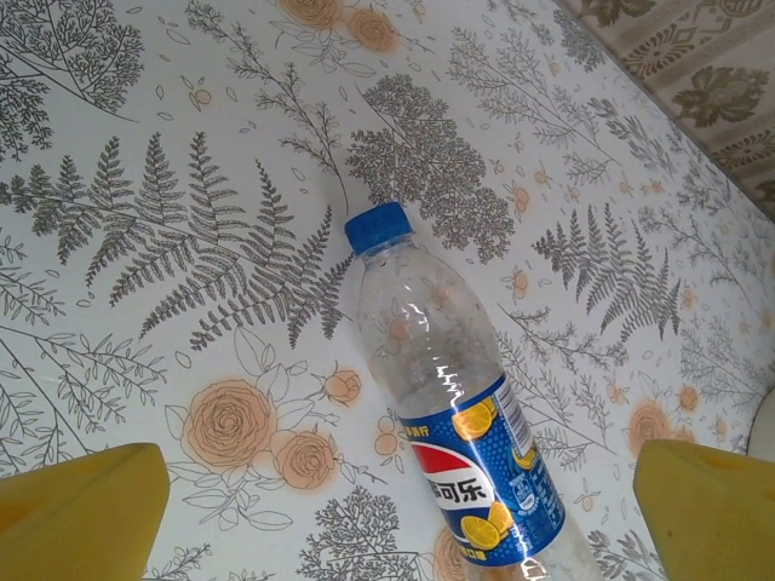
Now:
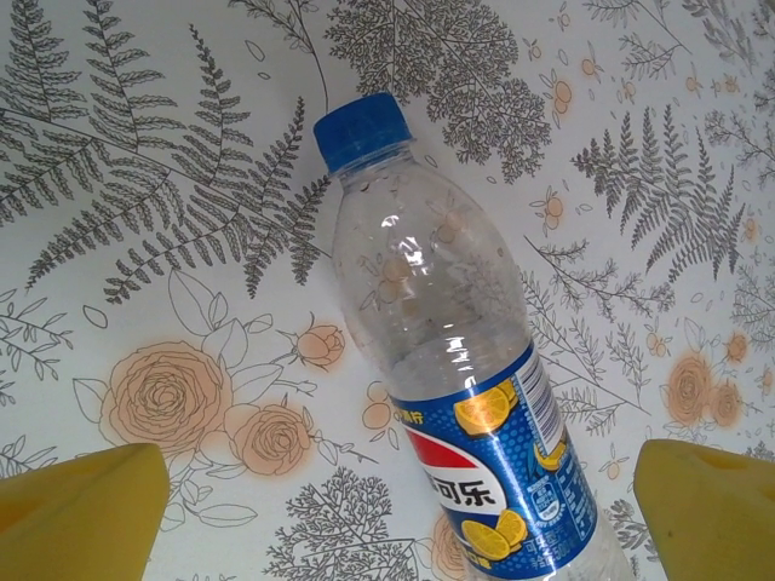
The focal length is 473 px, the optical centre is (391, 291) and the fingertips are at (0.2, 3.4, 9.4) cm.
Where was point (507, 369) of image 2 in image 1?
[488, 389]
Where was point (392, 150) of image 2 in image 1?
[400, 239]
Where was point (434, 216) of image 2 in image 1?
[428, 286]
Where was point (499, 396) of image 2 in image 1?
[483, 409]
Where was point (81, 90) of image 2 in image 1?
[184, 203]
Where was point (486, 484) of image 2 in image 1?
[478, 481]
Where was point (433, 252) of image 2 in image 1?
[429, 313]
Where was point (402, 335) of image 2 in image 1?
[406, 376]
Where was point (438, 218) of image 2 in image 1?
[432, 288]
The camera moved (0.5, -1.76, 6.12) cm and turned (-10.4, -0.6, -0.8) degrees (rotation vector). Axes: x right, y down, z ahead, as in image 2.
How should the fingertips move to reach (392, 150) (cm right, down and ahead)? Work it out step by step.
Match in image 1: (400, 239)
Lens distortion: small, but the shift is too small to rely on once the turn is undone
Estimated depth: about 15.1 cm
Right of the camera = (x - centre x) * depth / focal length = (392 - 391) * 15.1 / 473 = 0.0 cm
Down from the camera = (y - centre y) * depth / focal length = (150 - 291) * 15.1 / 473 = -4.5 cm
Offset = (right, down, depth) - fingertips = (0.0, -4.5, 15.1) - (0.2, 3.4, 9.4) = (-0.2, -7.9, 5.7) cm
Would the fingertips close on that exact spot? no
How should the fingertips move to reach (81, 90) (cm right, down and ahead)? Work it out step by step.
Match in image 1: (184, 203)
Lens distortion: small
Corrected for the turn = (184, 203) rotated by (10.4, 0.6, 0.8) degrees = (181, 108)
Parallax in x = 181 - 81 = 100 px
Pixels from centre = 181 - 391 = -210 px
Depth = (focal length * move right - pixels from centre * move ahead) / parallax = (473 * 0.5 - (-210) * 6.12) / 100 = (236.5 - (-1285.2)) / 100 = 1521.7 / 100 = 15.2 cm
Right of the camera: about -10.1 cm
Down from the camera: about -6.6 cm
Offset = (right, down, depth) - fingertips = (-10.1, -6.6, 15.2) - (0.2, 3.4, 9.4) = (-10.3, -10.0, 5.8) cm
Would the fingertips close on that exact spot? no
